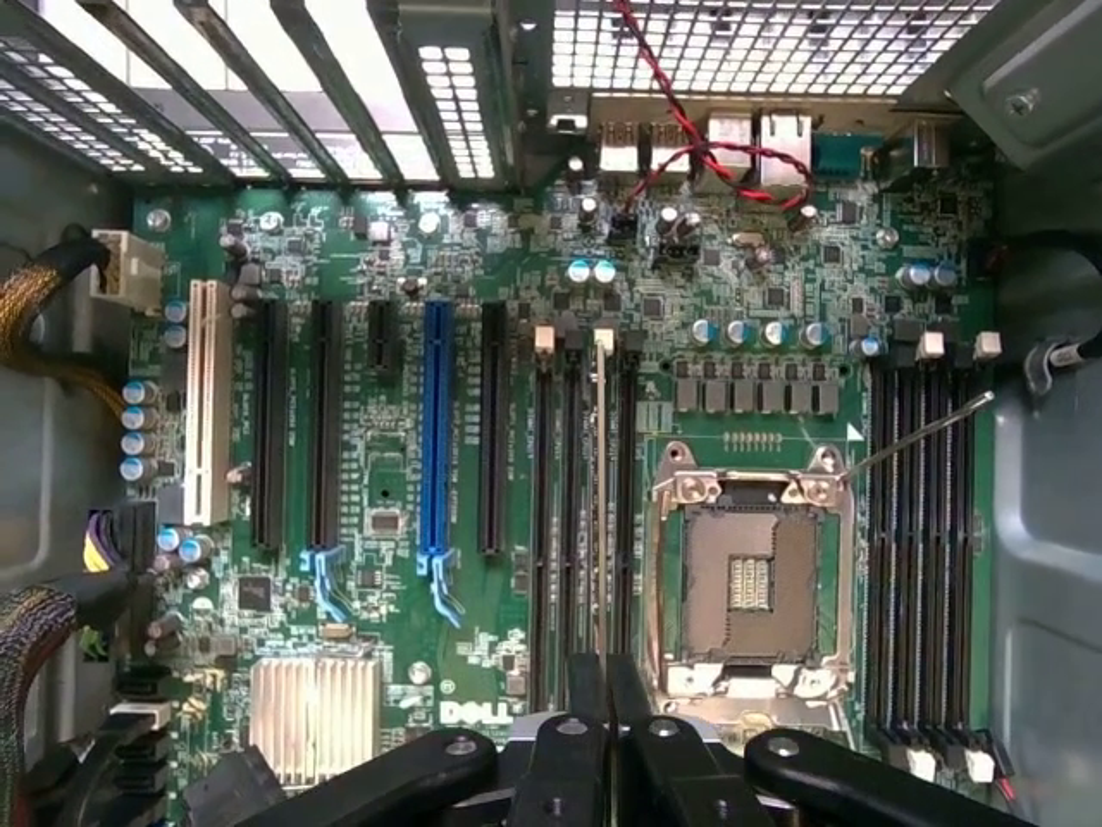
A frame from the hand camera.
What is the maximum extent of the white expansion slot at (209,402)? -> Approx. 8 cm
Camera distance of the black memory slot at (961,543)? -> Approx. 25 cm
